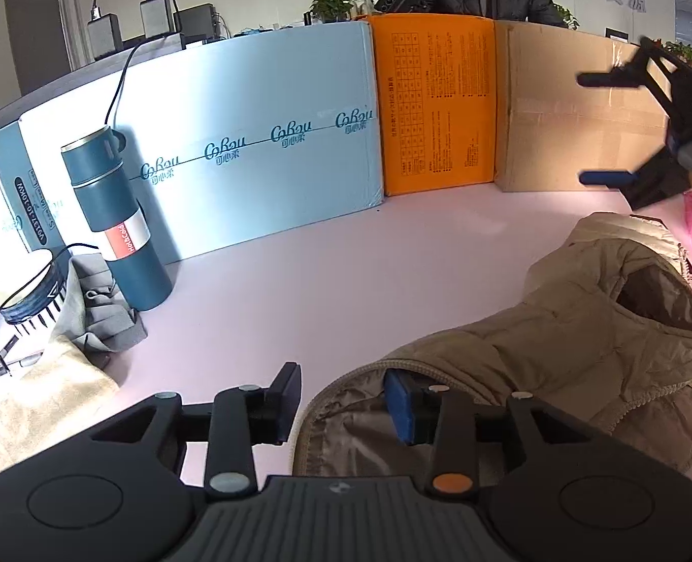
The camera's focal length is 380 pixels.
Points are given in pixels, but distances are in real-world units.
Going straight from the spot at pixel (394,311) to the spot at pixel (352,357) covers 7.4 centimeters.
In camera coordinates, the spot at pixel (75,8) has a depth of 231.8 centimeters.
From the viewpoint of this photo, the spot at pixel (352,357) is 34.9 centimeters away.
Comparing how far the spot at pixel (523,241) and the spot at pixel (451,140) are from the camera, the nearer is the spot at pixel (523,241).
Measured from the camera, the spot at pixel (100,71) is 38.6 centimeters away.
